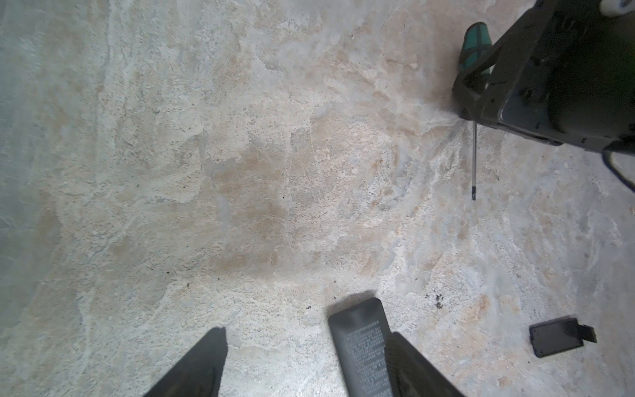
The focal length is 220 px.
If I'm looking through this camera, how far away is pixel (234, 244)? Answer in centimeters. 16.9 cm
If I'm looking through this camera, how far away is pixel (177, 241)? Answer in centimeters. 16.3 cm
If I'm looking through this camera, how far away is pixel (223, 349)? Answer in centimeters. 8.3 cm
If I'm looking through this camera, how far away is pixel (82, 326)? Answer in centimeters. 14.6 cm
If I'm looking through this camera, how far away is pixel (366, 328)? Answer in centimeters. 16.8 cm
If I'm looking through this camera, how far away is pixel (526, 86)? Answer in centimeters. 13.3 cm
